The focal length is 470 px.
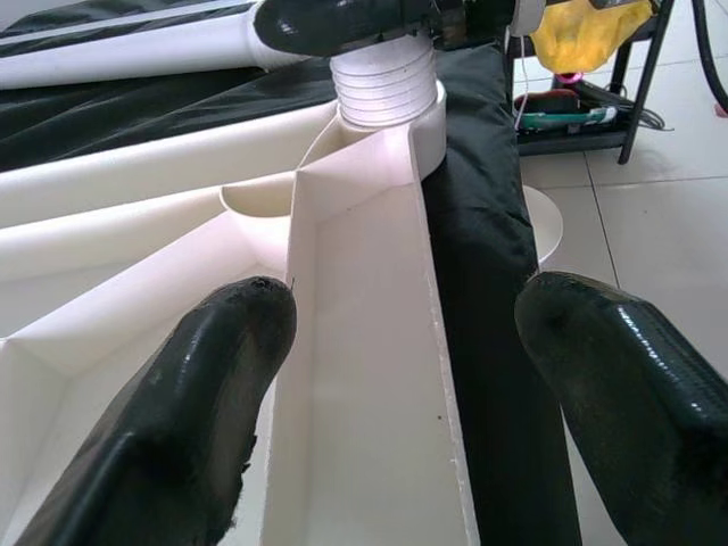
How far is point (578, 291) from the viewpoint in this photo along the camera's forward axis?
8.2cm

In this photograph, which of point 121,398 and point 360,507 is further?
point 360,507

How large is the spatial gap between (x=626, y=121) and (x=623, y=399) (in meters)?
1.330

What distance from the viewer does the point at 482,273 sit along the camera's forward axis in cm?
21.0

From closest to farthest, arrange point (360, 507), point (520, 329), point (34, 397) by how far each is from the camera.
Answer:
point (520, 329) → point (360, 507) → point (34, 397)

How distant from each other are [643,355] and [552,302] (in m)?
0.025

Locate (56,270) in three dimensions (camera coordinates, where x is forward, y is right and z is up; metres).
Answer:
(0.255, -0.174, -0.001)

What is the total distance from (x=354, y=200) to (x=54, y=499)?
0.647 ft

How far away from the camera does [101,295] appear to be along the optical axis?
0.706 ft

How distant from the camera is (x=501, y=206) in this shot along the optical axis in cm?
23.6

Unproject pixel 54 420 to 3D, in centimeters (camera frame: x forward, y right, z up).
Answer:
(21.6, -14.8, -7.1)

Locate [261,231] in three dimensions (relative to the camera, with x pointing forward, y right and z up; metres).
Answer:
(0.226, -0.053, 0.019)

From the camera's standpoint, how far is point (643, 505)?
0.066 m

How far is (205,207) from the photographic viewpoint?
0.244 m

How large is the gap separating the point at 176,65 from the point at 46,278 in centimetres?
22.1

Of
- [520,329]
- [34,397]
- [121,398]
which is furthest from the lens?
[34,397]

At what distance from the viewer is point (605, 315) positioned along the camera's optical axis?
74mm

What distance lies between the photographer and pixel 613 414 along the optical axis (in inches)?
2.80

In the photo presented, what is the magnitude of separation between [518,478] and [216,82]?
36.9 centimetres

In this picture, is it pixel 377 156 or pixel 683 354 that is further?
pixel 377 156

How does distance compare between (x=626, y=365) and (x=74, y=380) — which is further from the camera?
(x=74, y=380)

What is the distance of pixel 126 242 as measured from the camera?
0.248 metres

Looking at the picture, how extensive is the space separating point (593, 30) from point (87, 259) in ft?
2.968
